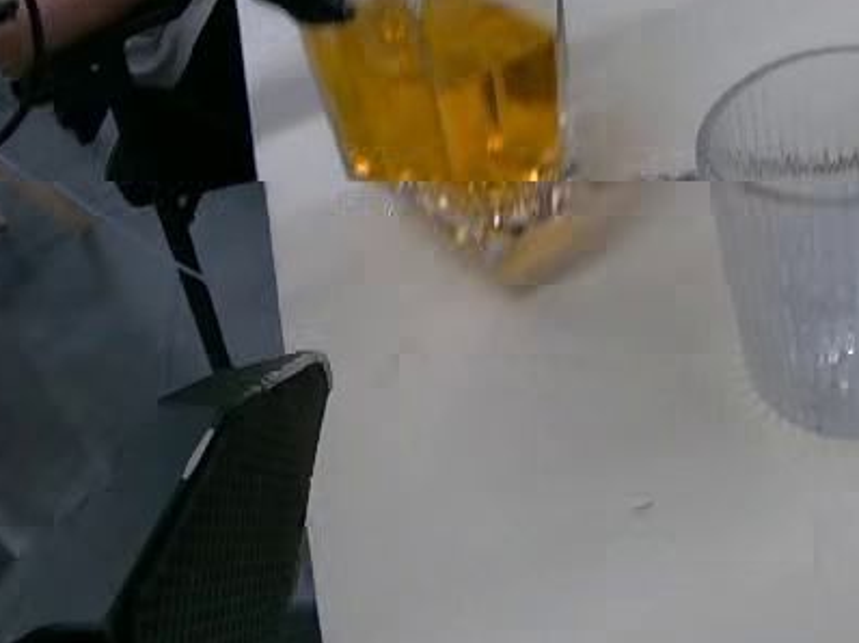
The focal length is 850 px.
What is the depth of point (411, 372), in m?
0.310
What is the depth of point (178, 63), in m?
1.025
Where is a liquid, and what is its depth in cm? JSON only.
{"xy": [443, 93], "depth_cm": 27.5}
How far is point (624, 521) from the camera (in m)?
0.249
